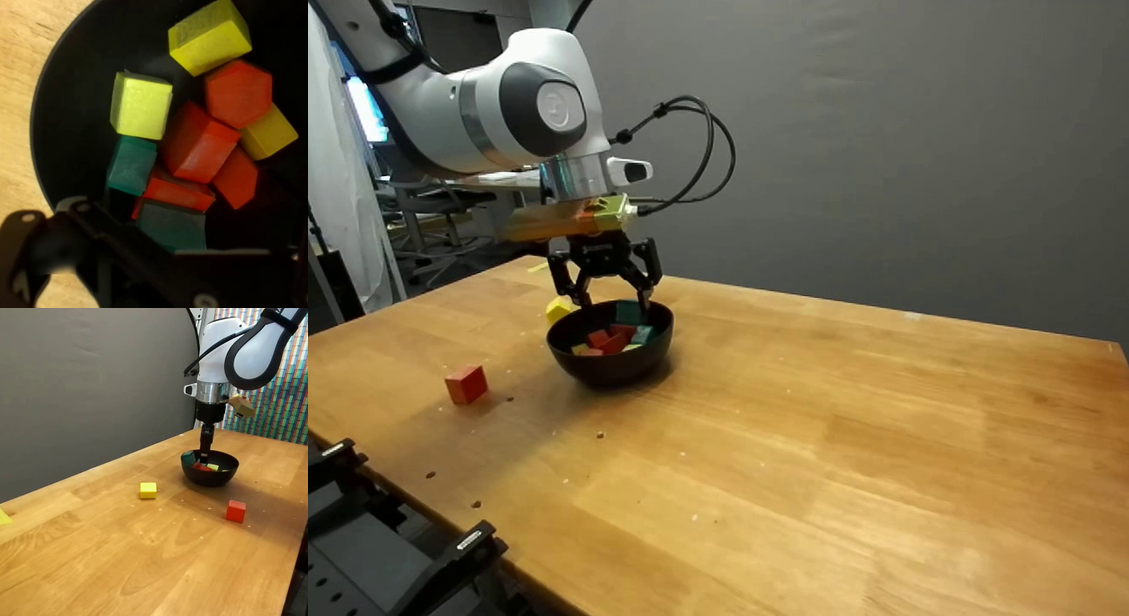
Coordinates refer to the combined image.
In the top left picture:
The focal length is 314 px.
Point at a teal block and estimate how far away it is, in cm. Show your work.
Position in the image: (132, 166)
Endpoints: (123, 191), (140, 138)
Span in pixels = √((140 - 123)² + (191 - 138)²) = 56 px
Physical span ≈ 3.4 cm
Distance from the camera = focal length × physical span / span in pixels = 314 × 3.4 / 56 = 19.1 cm
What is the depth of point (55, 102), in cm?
16.8
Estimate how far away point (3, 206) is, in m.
0.256
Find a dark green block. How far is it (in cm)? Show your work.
Position in the image: (171, 226)
Endpoints: (137, 219), (205, 236)
Span in pixels = √((205 - 137)² + (236 - 219)²) = 70 px
Physical span ≈ 4.0 cm
Distance from the camera = focal length × physical span / span in pixels = 314 × 4.0 / 70 = 17.9 cm
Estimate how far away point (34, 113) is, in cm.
15.3
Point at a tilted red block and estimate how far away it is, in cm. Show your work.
Position in the image: (199, 148)
Endpoints: (175, 176), (213, 118)
Span in pixels = √((213 - 175)² + (176 - 118)²) = 69 px
Physical span ≈ 4.1 cm
Distance from the camera = focal length × physical span / span in pixels = 314 × 4.1 / 69 = 18.7 cm
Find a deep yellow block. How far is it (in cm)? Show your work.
Position in the image: (267, 133)
Endpoints: (246, 151), (286, 119)
Span in pixels = √((286 - 246)² + (151 - 119)²) = 51 px
Physical span ≈ 3.1 cm
Distance from the camera = focal length × physical span / span in pixels = 314 × 3.1 / 51 = 19.1 cm
